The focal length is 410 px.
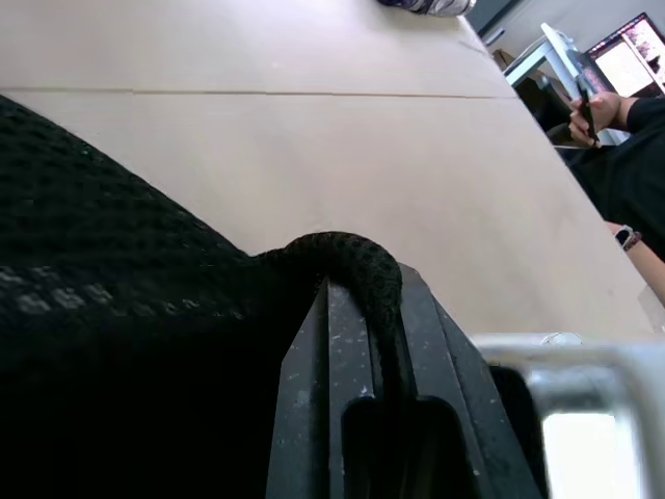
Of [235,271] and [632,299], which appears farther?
[632,299]

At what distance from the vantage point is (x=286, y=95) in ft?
0.836

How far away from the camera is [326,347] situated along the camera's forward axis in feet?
0.202

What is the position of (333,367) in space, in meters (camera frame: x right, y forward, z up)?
(0.000, 0.057, -0.016)

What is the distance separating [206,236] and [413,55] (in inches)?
14.82

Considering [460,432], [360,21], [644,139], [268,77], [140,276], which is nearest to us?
[460,432]

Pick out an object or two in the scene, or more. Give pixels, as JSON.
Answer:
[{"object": "black drawstring pouch", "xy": [115, 311]}]

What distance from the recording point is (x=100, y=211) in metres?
0.080

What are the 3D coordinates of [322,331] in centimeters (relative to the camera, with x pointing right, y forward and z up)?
(-0.1, 6.5, -1.2)

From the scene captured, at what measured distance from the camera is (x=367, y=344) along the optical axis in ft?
0.197

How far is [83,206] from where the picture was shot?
0.079 m

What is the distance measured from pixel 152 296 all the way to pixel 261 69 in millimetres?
215

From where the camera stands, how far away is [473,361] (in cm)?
6.0

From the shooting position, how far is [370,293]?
67 mm

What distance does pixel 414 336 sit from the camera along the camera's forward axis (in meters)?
0.062

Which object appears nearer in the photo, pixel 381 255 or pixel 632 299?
pixel 381 255

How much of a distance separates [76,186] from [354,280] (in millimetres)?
60

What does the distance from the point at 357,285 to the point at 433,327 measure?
1.4 centimetres
